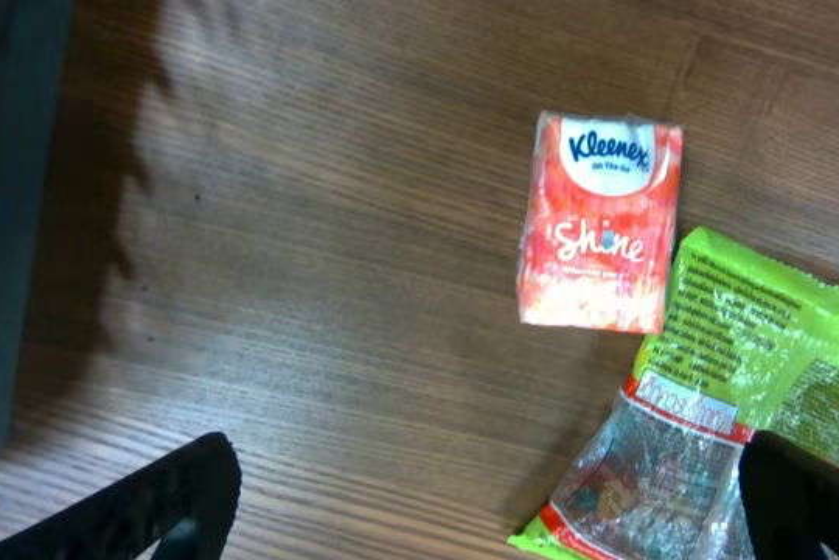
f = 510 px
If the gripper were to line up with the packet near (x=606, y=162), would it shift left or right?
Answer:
right
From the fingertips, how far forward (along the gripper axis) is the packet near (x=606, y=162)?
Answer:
Close to 3.9 inches.
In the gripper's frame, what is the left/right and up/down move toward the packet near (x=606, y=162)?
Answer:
Shift 1.5 inches right and 1.3 inches up.
